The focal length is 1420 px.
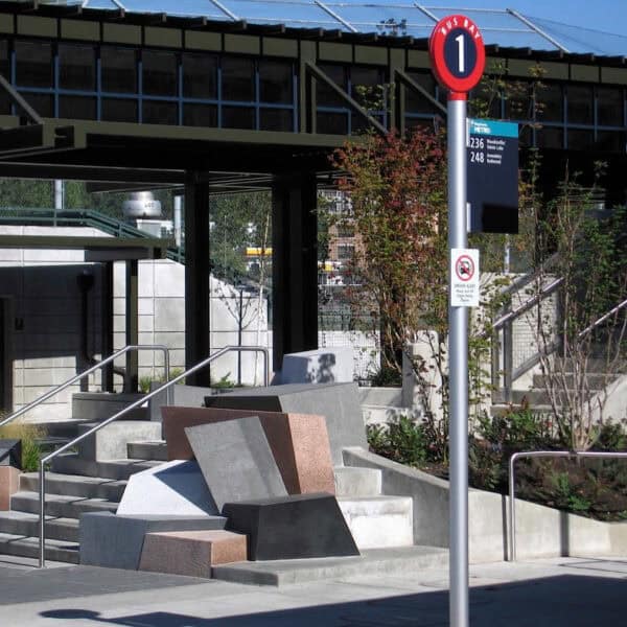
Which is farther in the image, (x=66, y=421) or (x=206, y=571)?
(x=66, y=421)

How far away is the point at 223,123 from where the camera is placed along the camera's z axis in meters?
27.3

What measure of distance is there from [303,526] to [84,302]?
59.6 ft

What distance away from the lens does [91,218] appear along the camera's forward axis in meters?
34.7

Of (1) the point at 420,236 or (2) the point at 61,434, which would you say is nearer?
(1) the point at 420,236

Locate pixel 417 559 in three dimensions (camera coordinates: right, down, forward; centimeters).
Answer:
(94, 223, 1284)

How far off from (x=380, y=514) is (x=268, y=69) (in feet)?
52.0

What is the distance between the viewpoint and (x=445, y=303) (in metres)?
15.7

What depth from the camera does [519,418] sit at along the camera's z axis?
51.1 feet

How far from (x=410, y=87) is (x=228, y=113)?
11.9ft

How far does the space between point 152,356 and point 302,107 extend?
8233 mm

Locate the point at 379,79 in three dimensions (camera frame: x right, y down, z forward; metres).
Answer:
(1.35, -4.75, 28.84)

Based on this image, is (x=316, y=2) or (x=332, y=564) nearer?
(x=332, y=564)

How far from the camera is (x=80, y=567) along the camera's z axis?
13.2 metres

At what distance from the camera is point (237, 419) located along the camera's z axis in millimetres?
13500

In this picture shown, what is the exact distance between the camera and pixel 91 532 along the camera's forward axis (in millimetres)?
13352

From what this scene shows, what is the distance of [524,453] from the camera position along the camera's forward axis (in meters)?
13.5

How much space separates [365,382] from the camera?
22.3 m

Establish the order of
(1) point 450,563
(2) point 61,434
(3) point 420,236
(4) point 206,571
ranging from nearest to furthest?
1. (1) point 450,563
2. (4) point 206,571
3. (3) point 420,236
4. (2) point 61,434

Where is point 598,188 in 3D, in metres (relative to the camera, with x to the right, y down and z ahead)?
(5.85, -2.56, 29.11)

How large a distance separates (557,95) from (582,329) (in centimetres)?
1536

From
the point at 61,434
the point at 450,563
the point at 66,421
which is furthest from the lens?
the point at 66,421

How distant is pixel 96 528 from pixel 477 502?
358cm
